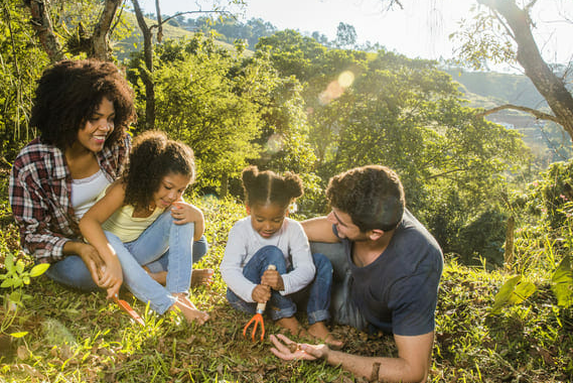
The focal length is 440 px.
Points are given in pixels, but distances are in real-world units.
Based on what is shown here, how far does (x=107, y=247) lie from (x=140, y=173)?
0.53 meters

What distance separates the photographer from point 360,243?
105 inches

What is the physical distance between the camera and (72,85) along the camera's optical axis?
9.21ft

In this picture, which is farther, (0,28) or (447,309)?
(0,28)

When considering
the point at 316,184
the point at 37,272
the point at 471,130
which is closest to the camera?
the point at 37,272

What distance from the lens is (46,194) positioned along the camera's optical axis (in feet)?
9.51

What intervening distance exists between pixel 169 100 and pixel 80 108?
684 centimetres

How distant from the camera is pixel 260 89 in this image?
45.0 ft

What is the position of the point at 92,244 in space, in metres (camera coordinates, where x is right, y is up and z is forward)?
(-1.29, -0.35, 2.82)

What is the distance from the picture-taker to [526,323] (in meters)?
3.38

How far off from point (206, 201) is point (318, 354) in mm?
5353

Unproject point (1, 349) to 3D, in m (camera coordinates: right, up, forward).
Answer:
(-1.53, -0.85, 2.28)

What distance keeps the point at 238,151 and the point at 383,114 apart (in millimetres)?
12002

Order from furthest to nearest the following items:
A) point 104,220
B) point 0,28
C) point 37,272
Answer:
point 0,28
point 104,220
point 37,272

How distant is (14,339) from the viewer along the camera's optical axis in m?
2.34

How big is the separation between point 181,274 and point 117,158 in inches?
40.8

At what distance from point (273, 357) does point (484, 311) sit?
1858mm

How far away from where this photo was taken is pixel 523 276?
12.9ft

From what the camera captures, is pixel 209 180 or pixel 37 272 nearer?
pixel 37 272

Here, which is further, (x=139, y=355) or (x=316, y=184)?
(x=316, y=184)

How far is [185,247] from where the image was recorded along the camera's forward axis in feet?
10.1

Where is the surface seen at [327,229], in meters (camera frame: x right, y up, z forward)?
(0.28, -0.26, 3.10)

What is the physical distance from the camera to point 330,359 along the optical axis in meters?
2.50
